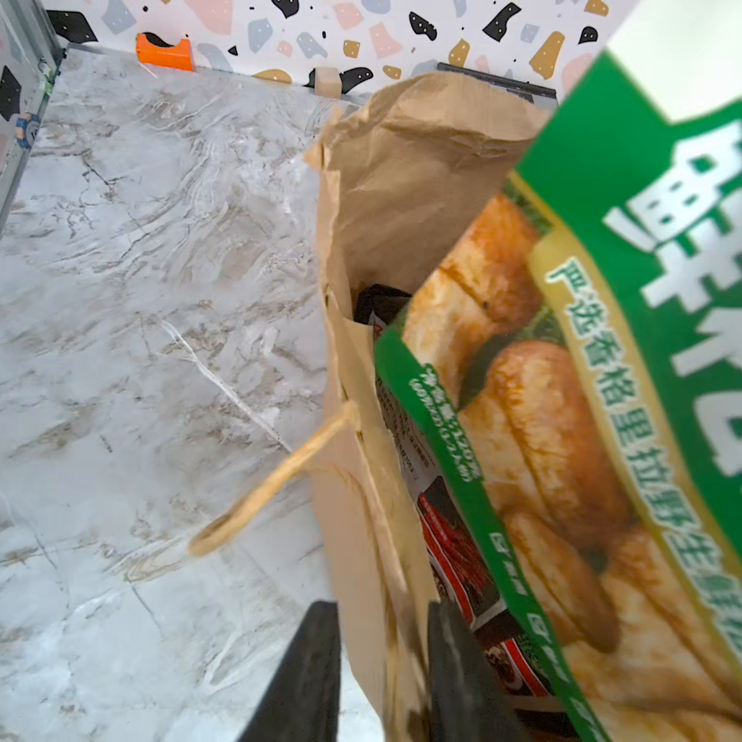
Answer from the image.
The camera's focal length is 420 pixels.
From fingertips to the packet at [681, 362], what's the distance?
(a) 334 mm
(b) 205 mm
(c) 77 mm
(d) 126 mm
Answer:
(c)
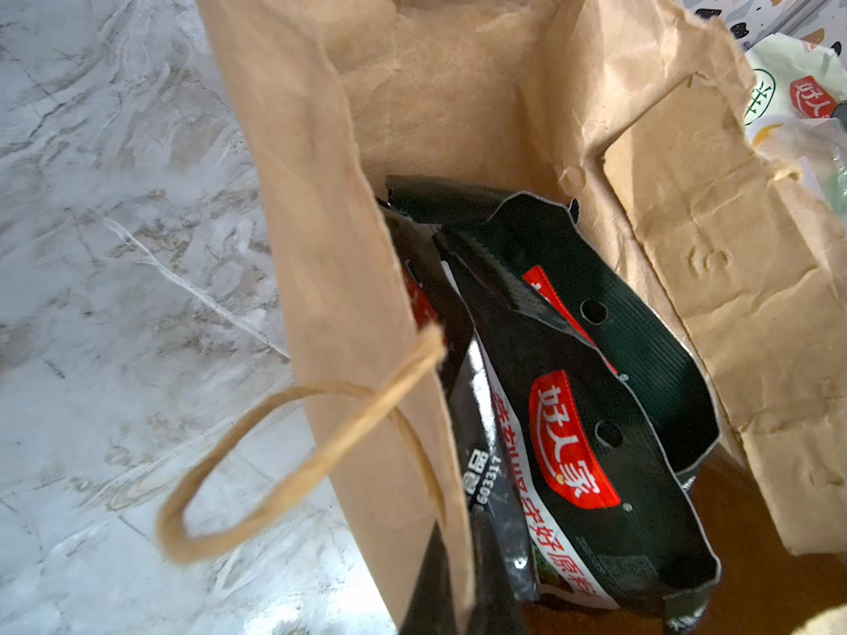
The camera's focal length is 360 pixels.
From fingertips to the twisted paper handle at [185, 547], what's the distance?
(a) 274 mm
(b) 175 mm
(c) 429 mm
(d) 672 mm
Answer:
(a)
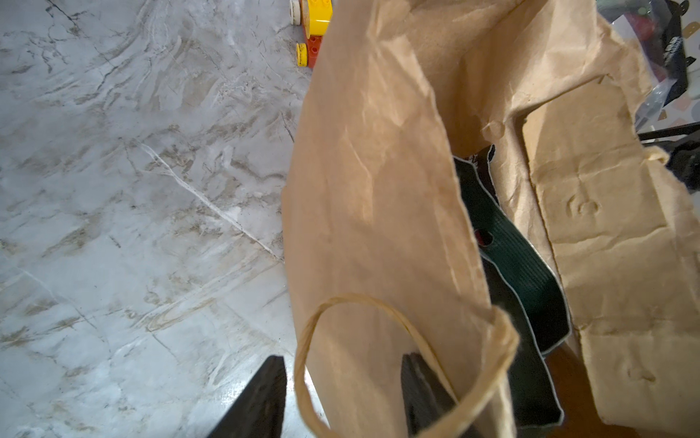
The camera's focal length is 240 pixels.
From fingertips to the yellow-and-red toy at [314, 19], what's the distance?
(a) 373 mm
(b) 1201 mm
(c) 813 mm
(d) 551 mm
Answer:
(a)
